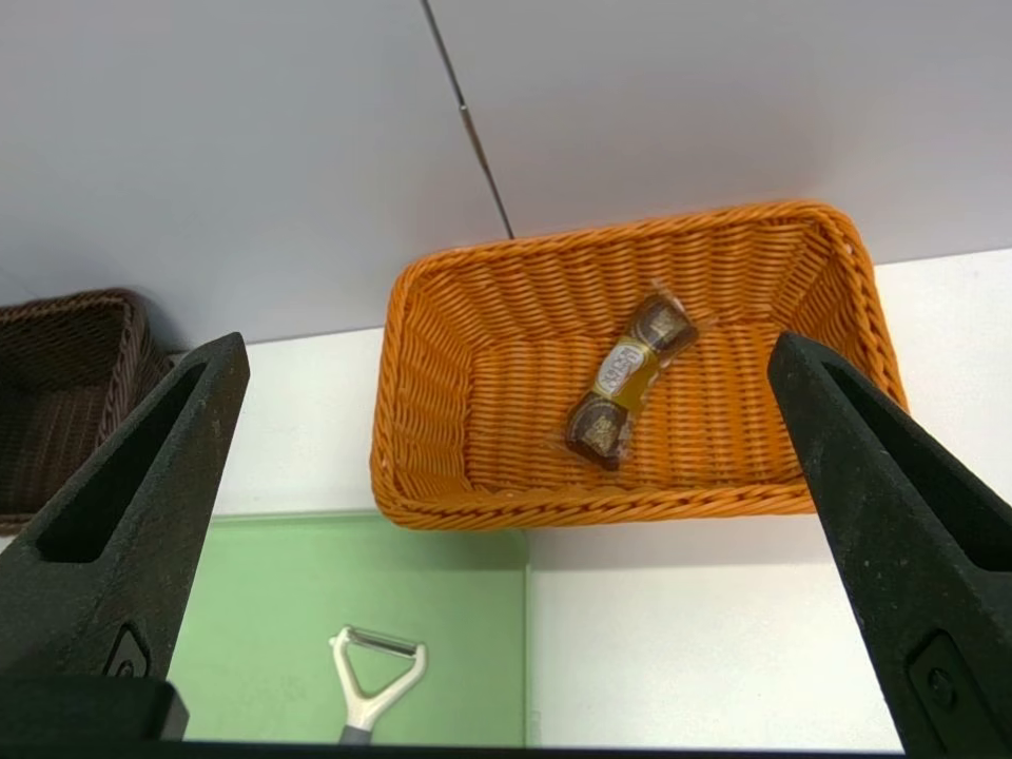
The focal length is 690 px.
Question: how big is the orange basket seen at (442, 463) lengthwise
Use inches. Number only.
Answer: 11.7

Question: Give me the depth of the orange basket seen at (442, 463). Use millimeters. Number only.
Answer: 471

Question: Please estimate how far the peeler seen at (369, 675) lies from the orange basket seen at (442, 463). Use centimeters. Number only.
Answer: 14.8

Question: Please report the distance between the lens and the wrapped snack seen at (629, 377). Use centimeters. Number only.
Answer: 43.8

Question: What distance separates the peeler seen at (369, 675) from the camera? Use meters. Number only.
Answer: 0.452

